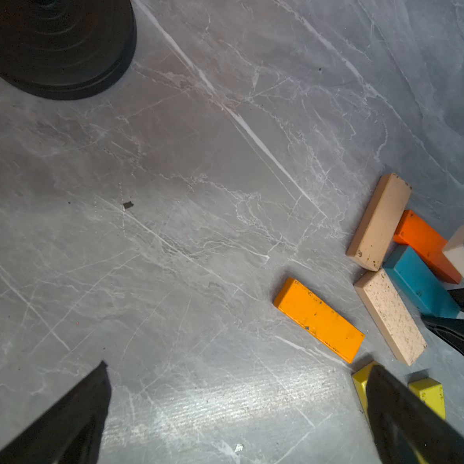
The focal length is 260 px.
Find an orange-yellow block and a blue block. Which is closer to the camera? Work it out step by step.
Orange-yellow block: at (297, 301), depth: about 22.5 cm
Blue block: at (407, 270), depth: about 25.2 cm
Compare the depths: 22.5 < 25.2
Closer to the camera: orange-yellow block
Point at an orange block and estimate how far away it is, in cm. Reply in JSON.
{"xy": [415, 232], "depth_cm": 25.9}
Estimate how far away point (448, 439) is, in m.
0.064
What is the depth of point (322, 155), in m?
0.253
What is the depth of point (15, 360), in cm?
18.5
